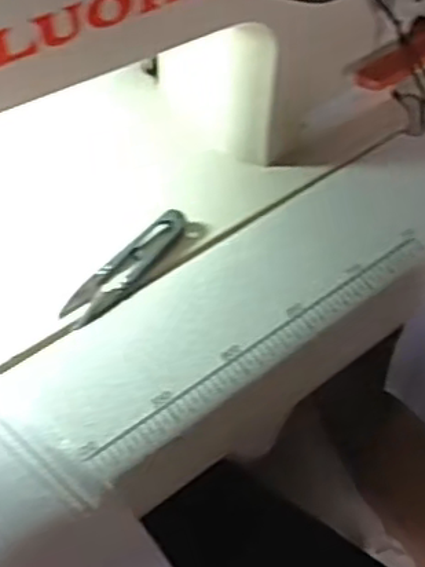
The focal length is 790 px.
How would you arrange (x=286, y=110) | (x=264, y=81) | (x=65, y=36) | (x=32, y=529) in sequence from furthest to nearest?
1. (x=286, y=110)
2. (x=264, y=81)
3. (x=32, y=529)
4. (x=65, y=36)

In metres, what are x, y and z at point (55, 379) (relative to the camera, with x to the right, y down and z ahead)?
(-0.091, 0.055, 0.466)

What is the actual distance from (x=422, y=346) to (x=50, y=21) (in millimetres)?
568

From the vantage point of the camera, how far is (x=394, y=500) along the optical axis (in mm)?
1200

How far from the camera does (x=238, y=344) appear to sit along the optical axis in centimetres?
48.8

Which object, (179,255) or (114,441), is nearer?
(114,441)

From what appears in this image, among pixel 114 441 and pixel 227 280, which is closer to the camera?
pixel 114 441

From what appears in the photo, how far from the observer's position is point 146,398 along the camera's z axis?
46.4 centimetres

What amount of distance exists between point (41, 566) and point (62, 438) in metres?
0.07

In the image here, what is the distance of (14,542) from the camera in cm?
42.3

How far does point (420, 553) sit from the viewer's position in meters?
1.19

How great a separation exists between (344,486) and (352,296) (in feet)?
2.68

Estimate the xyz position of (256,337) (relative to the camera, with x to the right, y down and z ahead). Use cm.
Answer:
(2.8, 3.3, 49.1)

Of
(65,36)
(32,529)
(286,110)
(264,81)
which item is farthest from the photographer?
(286,110)

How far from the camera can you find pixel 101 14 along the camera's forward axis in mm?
361

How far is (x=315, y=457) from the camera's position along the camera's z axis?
126.4 cm

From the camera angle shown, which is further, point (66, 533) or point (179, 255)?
point (179, 255)

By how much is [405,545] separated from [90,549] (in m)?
0.88

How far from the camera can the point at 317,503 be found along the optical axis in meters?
1.26

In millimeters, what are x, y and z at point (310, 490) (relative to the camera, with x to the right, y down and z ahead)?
(155, 326, 1256)

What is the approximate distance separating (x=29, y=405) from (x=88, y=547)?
0.277 feet

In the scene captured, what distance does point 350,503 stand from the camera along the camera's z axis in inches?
49.45

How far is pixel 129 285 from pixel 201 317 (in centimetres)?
4.9
